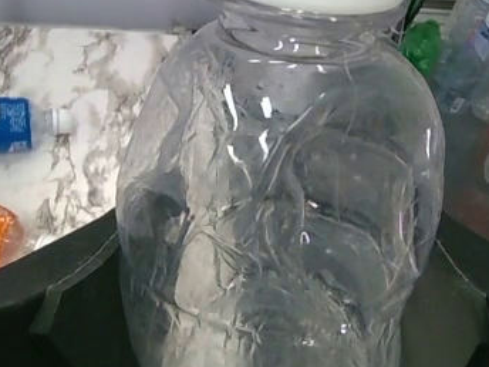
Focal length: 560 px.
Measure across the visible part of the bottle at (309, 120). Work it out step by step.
Real size ≈ 5.2 cm
Edges: (138, 120), (439, 120)
Size in pixels = 439 - 138 = 301 px
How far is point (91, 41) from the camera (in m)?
0.82
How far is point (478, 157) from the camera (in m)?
0.82
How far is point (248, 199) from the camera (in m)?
0.08
